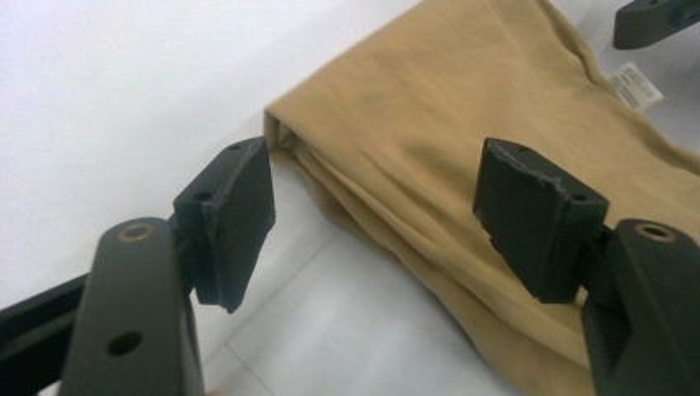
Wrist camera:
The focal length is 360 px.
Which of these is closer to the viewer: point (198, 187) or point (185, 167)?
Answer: Point (198, 187)
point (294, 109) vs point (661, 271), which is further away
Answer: Point (294, 109)
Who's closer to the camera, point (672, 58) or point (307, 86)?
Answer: Point (307, 86)
